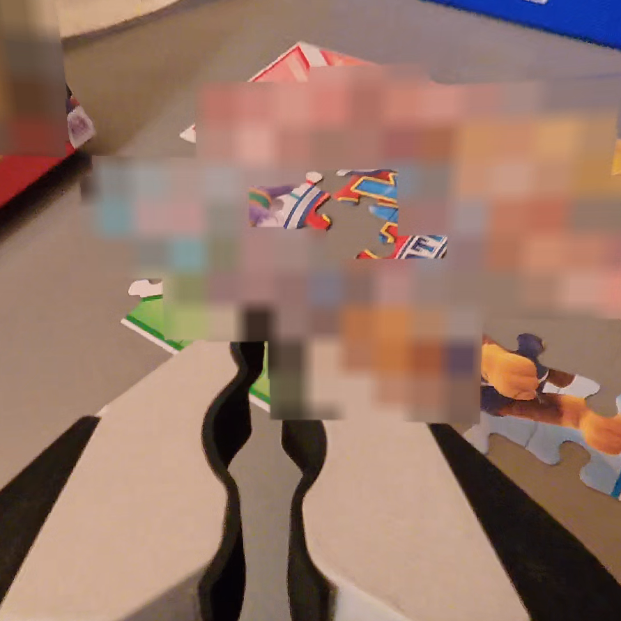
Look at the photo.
Checking: how far is the point at (212, 59) from my camera right now, in centimeters? Tell me briefly.
Answer: Approximately 37.7 cm.
How far apart are the point at (108, 545) and the point at (100, 90) in real space, point to point, in centimeters? Tell me briefly.
Answer: I'd say 34.7 cm.
How far from the camera would you say the point at (108, 545) is, in centimeters? Tell me briefly.
Answer: The depth is 6.9 cm.
What's the depth of the point at (263, 47) in this frame, in centimeters? Tell me briefly.
Answer: Its depth is about 38.6 cm.
What's the camera's distance to the point at (86, 42), in centimeters? Tell me briefly.
Answer: 39.5 cm.
If you measured from the camera, would the point at (54, 594) or the point at (100, 90) be closer? Tell me briefly.
Answer: The point at (54, 594).
Say the depth of the point at (490, 52). Give it in centimeters. Tell me briefly.
Answer: Close to 37.5 cm.
I'd like to know the distance between the point at (54, 594) and the point at (263, 47). Give it in centimeters. Tell me briefly.
Answer: The distance is about 38.1 cm.
